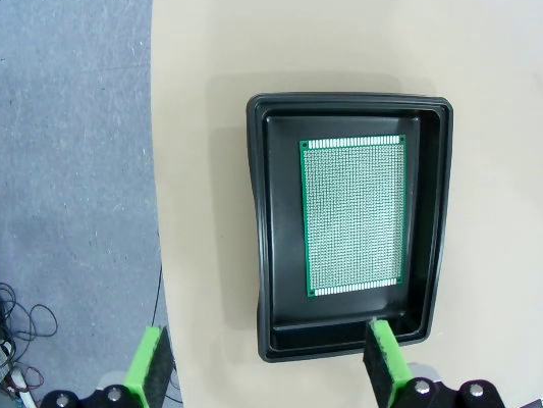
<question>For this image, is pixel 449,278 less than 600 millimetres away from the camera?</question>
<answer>yes</answer>
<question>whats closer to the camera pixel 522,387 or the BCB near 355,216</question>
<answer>the BCB near 355,216</answer>
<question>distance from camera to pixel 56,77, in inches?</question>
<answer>approx. 38.5 inches</answer>
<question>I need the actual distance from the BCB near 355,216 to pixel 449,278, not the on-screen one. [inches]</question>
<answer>approx. 4.5 inches</answer>
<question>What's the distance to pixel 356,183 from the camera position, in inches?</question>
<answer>approx. 10.3 inches</answer>
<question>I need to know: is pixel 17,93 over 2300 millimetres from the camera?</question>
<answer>no</answer>
